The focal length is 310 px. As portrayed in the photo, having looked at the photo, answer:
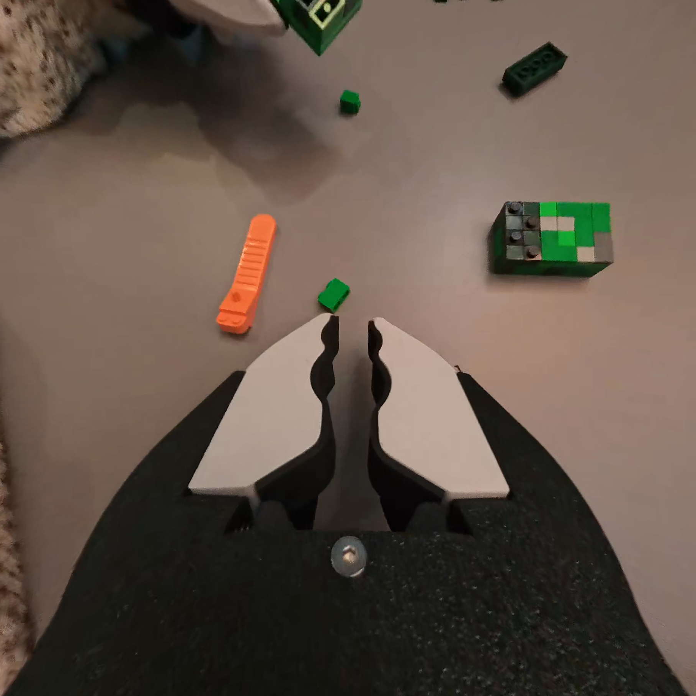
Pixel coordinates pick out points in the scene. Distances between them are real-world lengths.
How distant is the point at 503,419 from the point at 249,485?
63 mm

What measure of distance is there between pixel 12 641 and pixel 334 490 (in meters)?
0.159

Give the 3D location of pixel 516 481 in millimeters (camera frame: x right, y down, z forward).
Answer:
(35, 28, 65)

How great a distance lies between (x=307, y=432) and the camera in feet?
0.247

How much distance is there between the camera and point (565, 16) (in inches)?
7.58

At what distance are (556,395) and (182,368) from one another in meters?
0.196

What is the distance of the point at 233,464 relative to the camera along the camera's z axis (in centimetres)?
6.8

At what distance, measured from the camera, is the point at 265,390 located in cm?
8.7

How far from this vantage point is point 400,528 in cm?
14.4

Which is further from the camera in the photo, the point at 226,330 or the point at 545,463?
the point at 226,330

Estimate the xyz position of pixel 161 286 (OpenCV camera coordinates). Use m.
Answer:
(-0.113, -0.037, 0.188)

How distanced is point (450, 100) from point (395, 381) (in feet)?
0.654

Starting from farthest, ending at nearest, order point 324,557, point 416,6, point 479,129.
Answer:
point 416,6
point 479,129
point 324,557

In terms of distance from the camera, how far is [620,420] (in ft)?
0.467

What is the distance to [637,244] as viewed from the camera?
0.158 meters

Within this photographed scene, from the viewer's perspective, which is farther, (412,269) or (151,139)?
(151,139)

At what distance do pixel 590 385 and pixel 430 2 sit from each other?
0.270 metres

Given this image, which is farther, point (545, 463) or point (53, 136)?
point (53, 136)

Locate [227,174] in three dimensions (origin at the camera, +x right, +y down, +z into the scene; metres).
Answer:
(-0.078, -0.112, 0.200)

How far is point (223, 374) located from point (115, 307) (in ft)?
0.275

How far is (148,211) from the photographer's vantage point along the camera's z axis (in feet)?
0.659

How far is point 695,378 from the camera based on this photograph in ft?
0.466

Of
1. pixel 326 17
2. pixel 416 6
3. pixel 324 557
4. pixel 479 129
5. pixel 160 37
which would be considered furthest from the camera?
pixel 160 37
